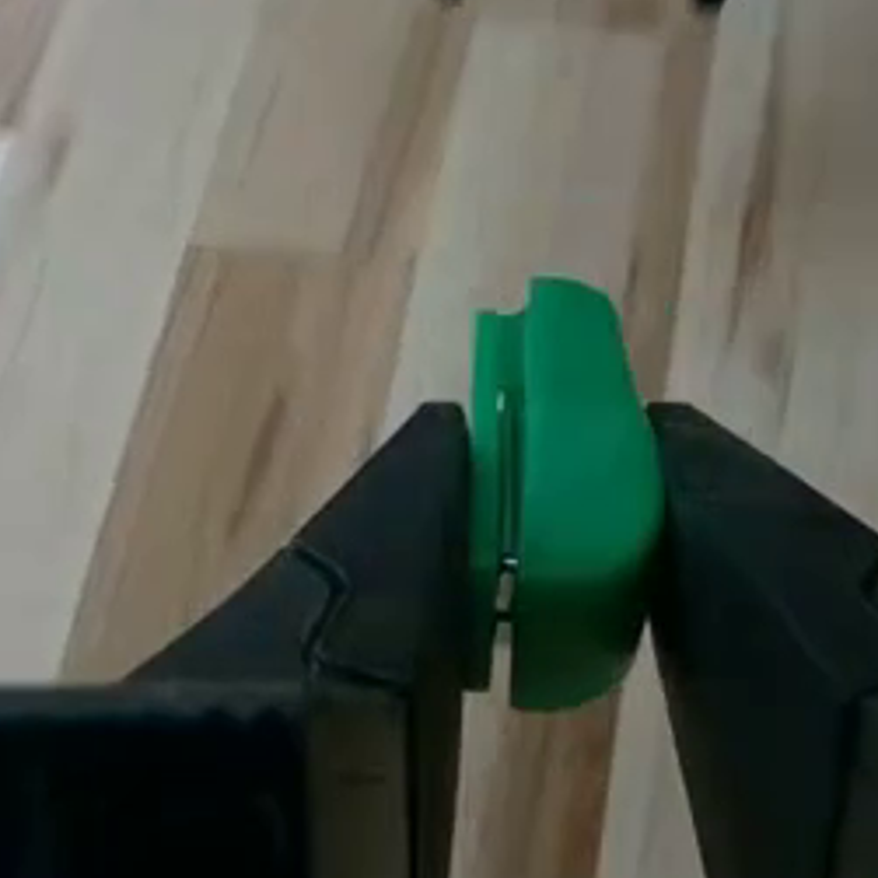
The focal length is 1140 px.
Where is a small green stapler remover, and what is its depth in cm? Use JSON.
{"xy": [561, 466], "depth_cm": 9.1}
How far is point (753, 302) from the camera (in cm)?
17.9
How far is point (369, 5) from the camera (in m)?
0.218
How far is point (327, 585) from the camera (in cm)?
7.0
